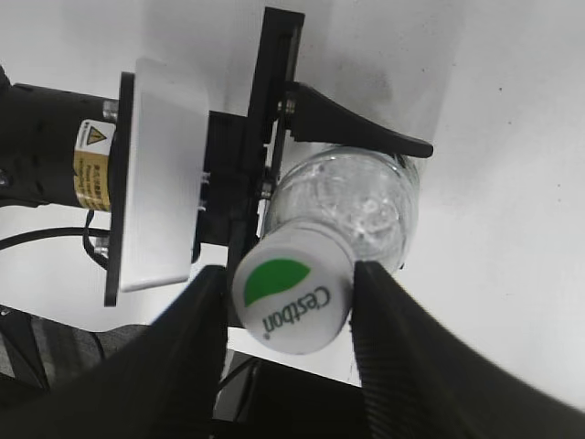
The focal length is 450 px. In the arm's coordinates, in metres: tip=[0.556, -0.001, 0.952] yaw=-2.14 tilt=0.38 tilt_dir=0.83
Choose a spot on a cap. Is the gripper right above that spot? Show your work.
Cap: pixel (292, 291)
Going straight down, the gripper lands at: (293, 292)
Gap right in the image ≈ 0.000 m
Gap up in the image ≈ 0.000 m
Image right, in the arm's axes = (cos(yaw), sin(yaw)) = (cos(-2.14), sin(-2.14)) = (-0.539, -0.842)
Image up, in the arm's axes = (-sin(yaw), cos(yaw)) = (0.842, -0.539)
Move = gap right · image right + gap up · image up = 0.000 · (-0.539, -0.842) + 0.000 · (0.842, -0.539) = (0.000, 0.000) m
Target = tip + move = (0.556, -0.001) + (0.000, 0.000) = (0.556, -0.001) m
Distance to move = √(0.000² + 0.000²) = 0.000 m
Lined up (within 0.02 m)? 0.000 < 0.02, so yes
